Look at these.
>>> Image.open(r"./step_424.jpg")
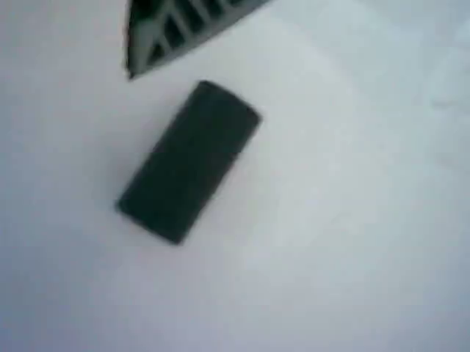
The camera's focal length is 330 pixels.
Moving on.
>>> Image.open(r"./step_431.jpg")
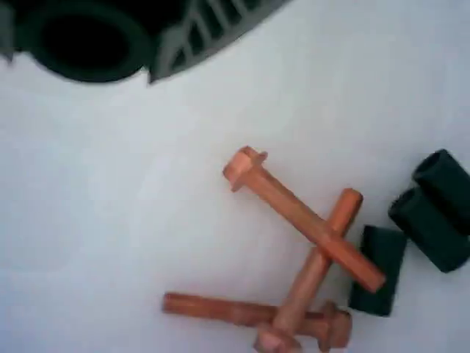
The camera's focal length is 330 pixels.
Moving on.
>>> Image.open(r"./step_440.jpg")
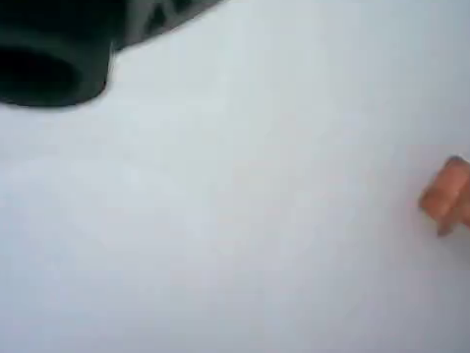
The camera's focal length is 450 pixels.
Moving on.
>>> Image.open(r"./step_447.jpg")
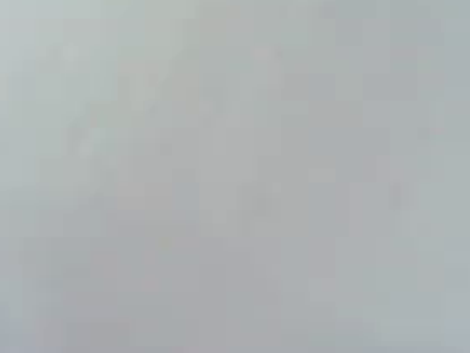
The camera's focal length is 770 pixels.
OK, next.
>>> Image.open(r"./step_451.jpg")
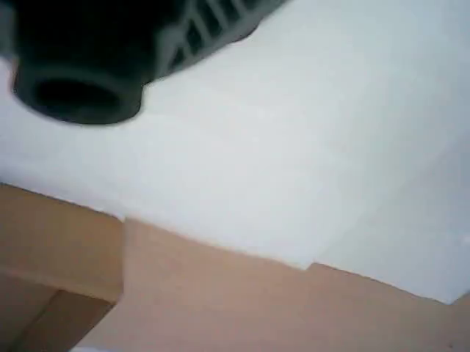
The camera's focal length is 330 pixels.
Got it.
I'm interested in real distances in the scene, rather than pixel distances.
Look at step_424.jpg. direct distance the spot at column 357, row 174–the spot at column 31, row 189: 21 centimeters.
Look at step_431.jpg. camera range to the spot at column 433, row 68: 26 centimeters.
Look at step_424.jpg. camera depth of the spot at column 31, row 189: 22 centimeters.
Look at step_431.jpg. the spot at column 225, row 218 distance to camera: 26 centimeters.
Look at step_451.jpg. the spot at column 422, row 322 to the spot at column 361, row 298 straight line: 4 centimeters.
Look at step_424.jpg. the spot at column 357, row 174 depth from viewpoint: 19 centimeters.
